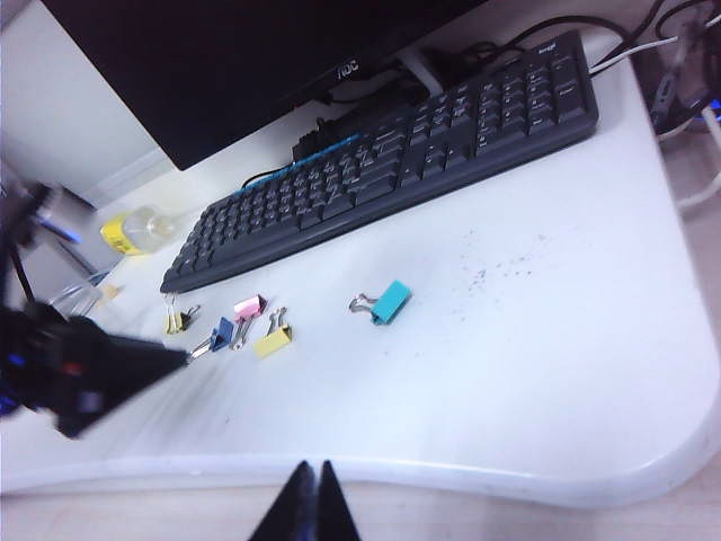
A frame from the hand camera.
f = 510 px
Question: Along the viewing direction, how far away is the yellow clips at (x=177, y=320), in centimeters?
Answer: 46.3 cm.

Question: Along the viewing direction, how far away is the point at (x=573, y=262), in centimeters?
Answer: About 25.5 cm from the camera.

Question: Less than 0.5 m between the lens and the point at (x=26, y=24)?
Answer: No

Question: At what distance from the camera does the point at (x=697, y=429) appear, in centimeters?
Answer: It's 16.6 cm away.

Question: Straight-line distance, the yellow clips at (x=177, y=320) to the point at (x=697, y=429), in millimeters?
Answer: Around 407 mm.

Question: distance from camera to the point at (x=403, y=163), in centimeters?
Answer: That's 41.4 cm.

